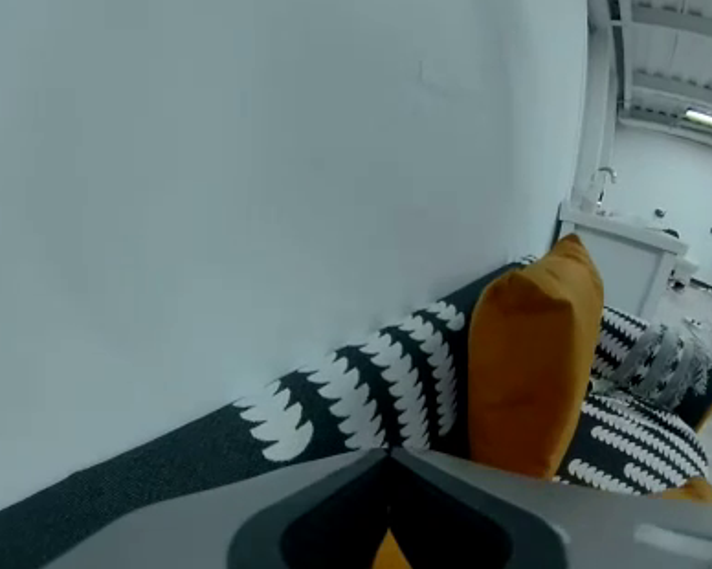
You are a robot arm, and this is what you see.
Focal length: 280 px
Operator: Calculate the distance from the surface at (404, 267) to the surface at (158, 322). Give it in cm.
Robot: 24.0 cm
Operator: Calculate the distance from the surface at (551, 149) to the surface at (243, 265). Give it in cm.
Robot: 85.8 cm
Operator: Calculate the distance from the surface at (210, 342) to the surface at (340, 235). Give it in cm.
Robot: 13.3 cm
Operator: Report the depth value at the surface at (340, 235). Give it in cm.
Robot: 24.1 cm
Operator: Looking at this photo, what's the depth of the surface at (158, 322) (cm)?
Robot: 15.7 cm
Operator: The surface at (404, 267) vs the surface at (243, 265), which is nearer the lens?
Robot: the surface at (243, 265)
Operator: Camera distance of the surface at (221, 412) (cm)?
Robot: 19.3 cm
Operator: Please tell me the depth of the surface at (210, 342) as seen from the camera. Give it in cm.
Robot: 18.3 cm
